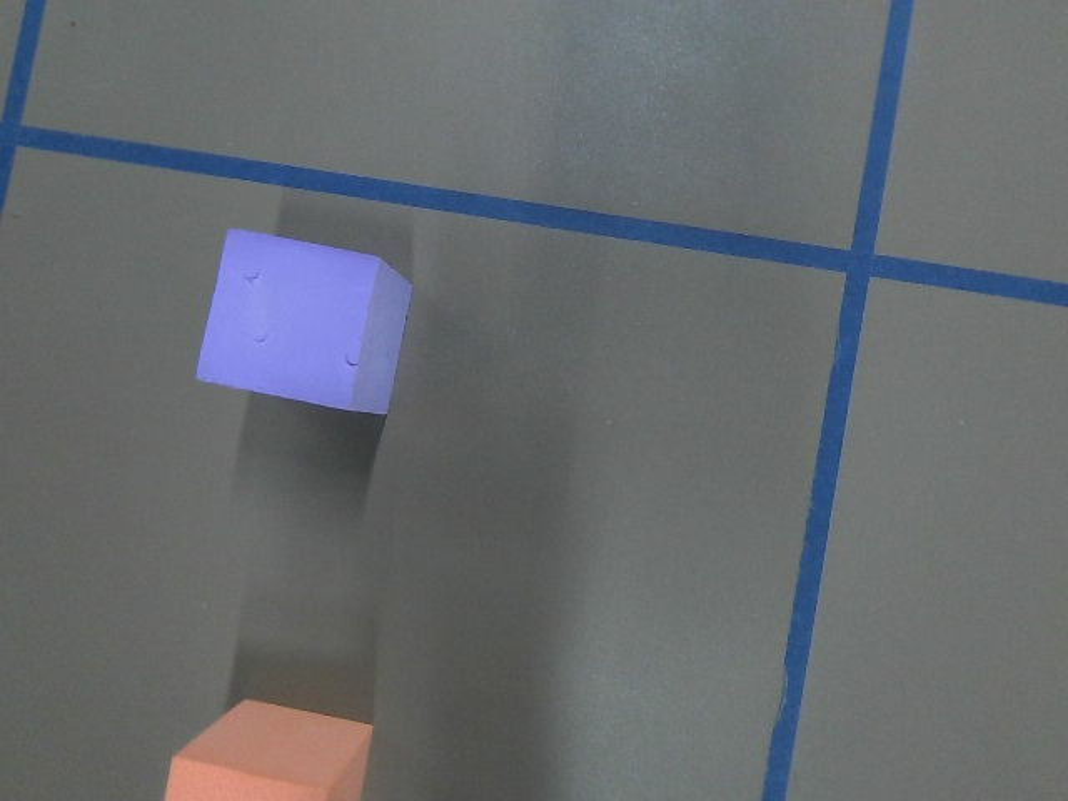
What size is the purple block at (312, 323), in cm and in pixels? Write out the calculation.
Actual size ~ 7.6 cm
Endpoints: (212, 303), (399, 341)
Size in pixels = sqrt((399 - 212)**2 + (341 - 303)**2) = 191 px
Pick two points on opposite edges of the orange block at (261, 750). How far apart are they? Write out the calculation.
Actual size ~ 7.6 cm
Endpoints: (179, 750), (367, 750)
Size in pixels = 367 - 179 = 188 px
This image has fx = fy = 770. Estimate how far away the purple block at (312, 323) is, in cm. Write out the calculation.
Distance from the camera = focal length * actual size / size in pixels = 770 * 7.6 / 191 = 30.6 cm
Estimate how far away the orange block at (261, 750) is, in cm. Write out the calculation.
Distance from the camera = focal length * actual size / size in pixels = 770 * 7.6 / 188 = 31.1 cm
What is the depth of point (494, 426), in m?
0.347
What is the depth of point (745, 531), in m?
0.339
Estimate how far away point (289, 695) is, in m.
0.346
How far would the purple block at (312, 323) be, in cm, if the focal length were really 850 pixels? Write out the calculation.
Distance from the camera = focal length * actual size / size in pixels = 850 * 7.6 / 191 = 33.8 cm
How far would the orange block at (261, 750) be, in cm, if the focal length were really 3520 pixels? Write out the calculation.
Distance from the camera = focal length * actual size / size in pixels = 3520 * 7.6 / 188 = 142.3 cm
